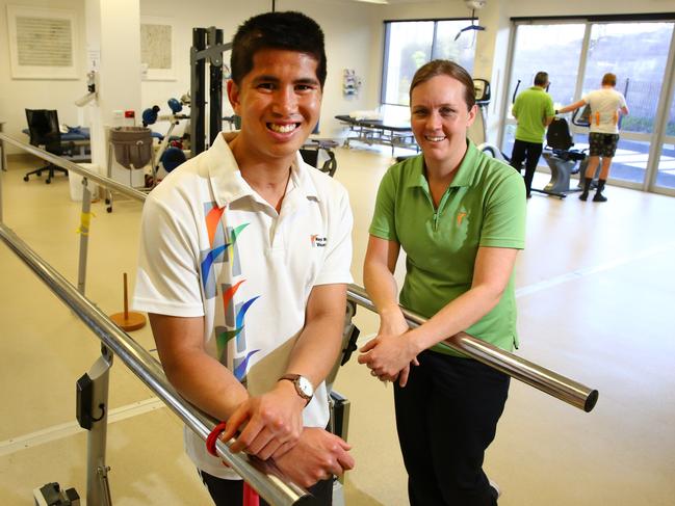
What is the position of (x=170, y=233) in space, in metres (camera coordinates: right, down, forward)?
(-0.28, -0.03, 1.03)

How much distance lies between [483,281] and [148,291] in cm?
82

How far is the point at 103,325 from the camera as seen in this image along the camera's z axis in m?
1.42

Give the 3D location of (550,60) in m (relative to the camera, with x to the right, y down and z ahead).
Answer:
(3.64, -3.29, 10.54)

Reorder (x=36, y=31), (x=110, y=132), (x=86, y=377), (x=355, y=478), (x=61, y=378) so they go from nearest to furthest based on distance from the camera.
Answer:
1. (x=86, y=377)
2. (x=355, y=478)
3. (x=61, y=378)
4. (x=110, y=132)
5. (x=36, y=31)

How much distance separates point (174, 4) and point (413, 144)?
5.05 meters

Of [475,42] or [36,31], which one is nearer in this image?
[36,31]

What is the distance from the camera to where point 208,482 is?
4.33 feet

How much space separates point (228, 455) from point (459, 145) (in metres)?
1.02

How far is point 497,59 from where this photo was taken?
35.5 feet

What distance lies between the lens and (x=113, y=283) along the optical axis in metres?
4.41

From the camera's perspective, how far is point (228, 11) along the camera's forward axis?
11125mm

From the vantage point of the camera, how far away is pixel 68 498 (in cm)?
207

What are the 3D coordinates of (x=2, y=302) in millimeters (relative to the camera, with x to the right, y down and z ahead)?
(-2155, 321, 3971)

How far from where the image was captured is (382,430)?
2797mm

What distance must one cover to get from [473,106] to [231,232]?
0.86 metres

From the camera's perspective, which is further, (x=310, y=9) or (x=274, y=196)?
(x=310, y=9)

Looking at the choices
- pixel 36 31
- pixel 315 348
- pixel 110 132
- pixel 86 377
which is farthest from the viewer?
pixel 36 31

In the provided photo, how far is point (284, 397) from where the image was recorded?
3.27 ft

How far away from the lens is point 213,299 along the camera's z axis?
1.11 m

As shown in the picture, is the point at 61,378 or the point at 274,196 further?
the point at 61,378

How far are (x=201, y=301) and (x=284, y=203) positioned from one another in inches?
9.6

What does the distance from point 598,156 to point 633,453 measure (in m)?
6.38
